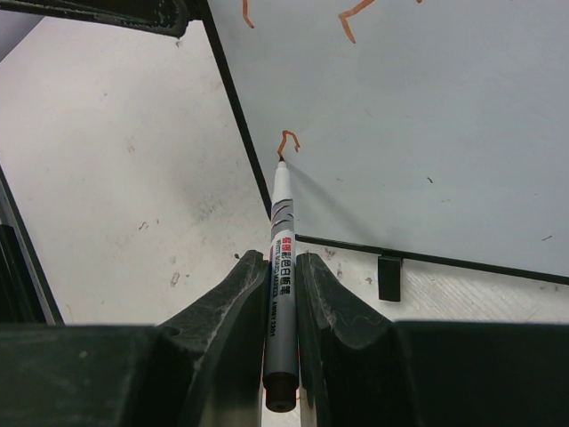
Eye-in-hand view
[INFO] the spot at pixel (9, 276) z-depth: 37.2 centimetres
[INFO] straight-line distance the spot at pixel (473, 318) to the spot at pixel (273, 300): 16.4 centimetres
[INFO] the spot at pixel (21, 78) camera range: 47.6 centimetres
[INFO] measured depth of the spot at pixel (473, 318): 22.7 centimetres
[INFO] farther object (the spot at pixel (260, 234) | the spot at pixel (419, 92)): the spot at pixel (260, 234)
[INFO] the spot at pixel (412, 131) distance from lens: 16.7 centimetres
